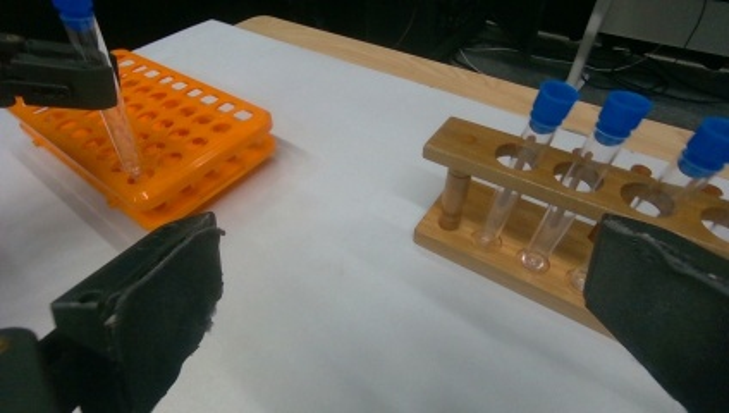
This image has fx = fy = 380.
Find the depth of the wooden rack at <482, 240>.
approx. 23.8cm
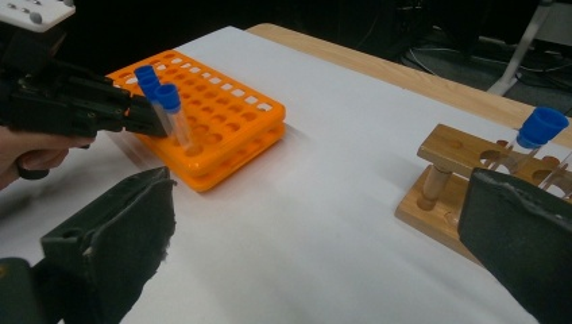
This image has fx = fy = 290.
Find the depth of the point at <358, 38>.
approx. 151.5cm
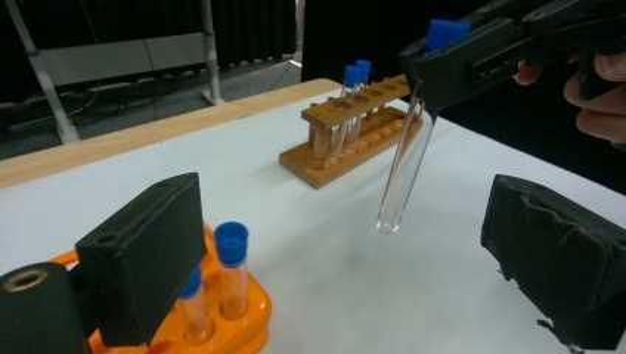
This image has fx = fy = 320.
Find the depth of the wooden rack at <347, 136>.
approx. 39.3cm
